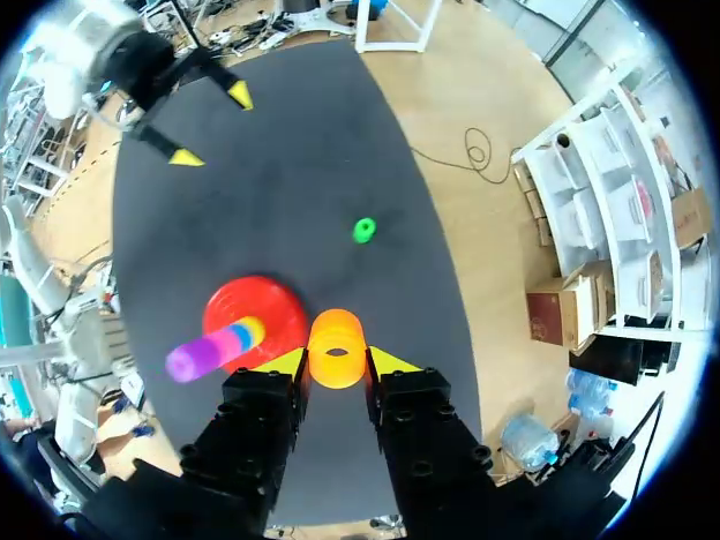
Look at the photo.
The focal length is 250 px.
### I wonder if the surface at (149, 287) is further away from the camera than the surface at (505, 124). (Y/N)
N

### Guess how far the surface at (392, 64) is from the lens. A rough figure will do.
123 centimeters

### how far away is the surface at (302, 463) from the camera in this shot
A rough figure will do.
36 centimeters

